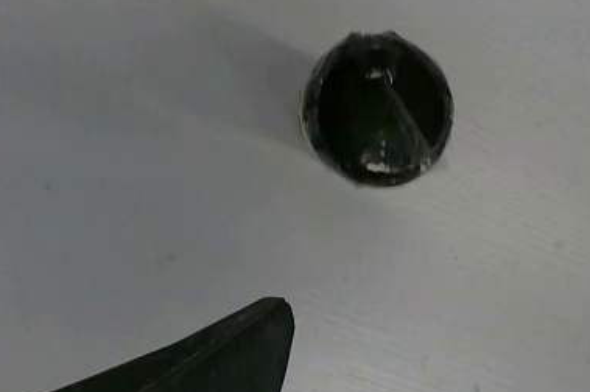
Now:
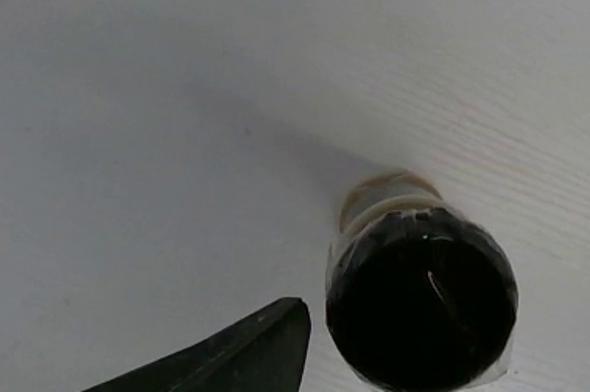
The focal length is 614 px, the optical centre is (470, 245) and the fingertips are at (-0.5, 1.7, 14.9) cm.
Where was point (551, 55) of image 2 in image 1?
out of view
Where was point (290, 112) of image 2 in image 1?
[250, 18]
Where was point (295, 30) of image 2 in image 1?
out of view
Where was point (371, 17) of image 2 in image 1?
out of view
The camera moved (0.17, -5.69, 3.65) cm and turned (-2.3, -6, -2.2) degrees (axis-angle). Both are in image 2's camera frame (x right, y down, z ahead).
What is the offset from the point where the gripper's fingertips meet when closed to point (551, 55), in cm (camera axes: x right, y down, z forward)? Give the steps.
In image 1: out of view, so can't triangulate
Depth by eye ≈ 22.9 cm
Right of the camera = (x - centre x) * depth / focal length = (551 - 470) * 22.9 / 614 = 3.0 cm
Down from the camera = (y - centre y) * depth / focal length = (55 - 245) * 22.9 / 614 = -7.1 cm
From the fingertips = (right, down, depth) - fingertips = (3.0, -7.1, 22.9) - (-0.5, 1.7, 14.9) = (3.5, -8.8, 8.0) cm
If I closed now, would that point be between the fingertips? no
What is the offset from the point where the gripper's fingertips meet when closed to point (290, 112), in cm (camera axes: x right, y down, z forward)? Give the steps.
In image 1: (250, 18)
Lens distortion: small
With the camera's turn undone = (250, 18) rotated by (2.3, 6, 2.2) degrees = (326, -10)
Parallax in y = -10 - 112 = -122 px
Pixels from centre = -10 - 245 = -255 px
Depth = (focal length * move down - pixels from centre * move ahead) / parallax = (614 * (-5.69) - (-255) * 3.65) / (-122) = (-3493.66 - (-930.75)) / (-122) = -2562.91 / (-122) = 21.0 cm
Right of the camera = (x - centre x) * depth / focal length = (290 - 470) * 21.0 / 614 = -6.2 cm
Down from the camera = (y - centre y) * depth / focal length = (112 - 245) * 21.0 / 614 = -4.5 cm
From the fingertips = (right, down, depth) - fingertips = (-6.2, -4.5, 21.0) - (-0.5, 1.7, 14.9) = (-5.7, -6.2, 6.1) cm
If I closed now, would that point be between the fingertips? no
